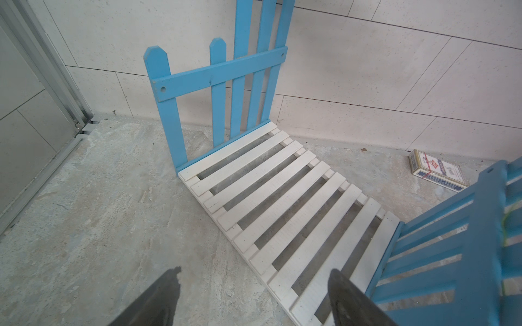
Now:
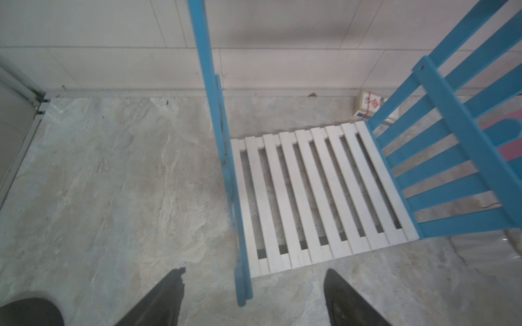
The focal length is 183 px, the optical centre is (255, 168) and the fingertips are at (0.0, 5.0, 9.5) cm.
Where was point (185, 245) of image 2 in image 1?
[247, 315]
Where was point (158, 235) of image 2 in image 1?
[211, 295]
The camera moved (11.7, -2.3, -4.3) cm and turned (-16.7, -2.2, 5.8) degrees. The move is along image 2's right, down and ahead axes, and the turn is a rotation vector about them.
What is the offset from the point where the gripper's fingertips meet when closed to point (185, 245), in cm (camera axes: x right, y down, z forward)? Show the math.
Same point in image 1: (247, 315)
Lens distortion: small
Without the rotation = (247, 315) rotated by (16.7, 2.2, -5.8) degrees = (265, 242)
Disparity in x = 265 − 185 = 80 px
Pixels from centre = 265 − 255 = 10 px
Depth = (focal length × move right − pixels from centre × move ahead) ÷ disparity = (183 × 11.7 − 10 × (-4.3)) ÷ 80 = (2141.1 − (-43)) ÷ 80 = 2184.1 ÷ 80 = 27.3 cm
Right of the camera ≈ -10.4 cm
Down from the camera ≈ 10.7 cm
Offset = (right, down, depth) − fingertips = (-10.4, 10.7, 27.3) − (0.0, 5.0, 9.5) = (-10.4, 5.7, 17.8) cm
Would closing now pinch that exact spot? no
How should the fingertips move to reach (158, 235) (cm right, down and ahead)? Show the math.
Same point in image 1: (211, 295)
Lens distortion: small
Without the rotation = (211, 295) rotated by (16.7, 2.2, -5.8) degrees = (233, 230)
Disparity in x = 233 − 158 = 75 px
Pixels from centre = 233 − 255 = -22 px
Depth = (focal length × move right − pixels from centre × move ahead) ÷ disparity = (183 × 11.7 − (-22) × (-4.3)) ÷ 75 = (2141.1 − 94.6) ÷ 75 = 2046.5 ÷ 75 = 27.3 cm
Right of the camera ≈ -14.4 cm
Down from the camera ≈ 9.3 cm
Offset = (right, down, depth) − fingertips = (-14.4, 9.3, 27.3) − (0.0, 5.0, 9.5) = (-14.4, 4.3, 17.8) cm
Would closing now pinch that exact spot? no
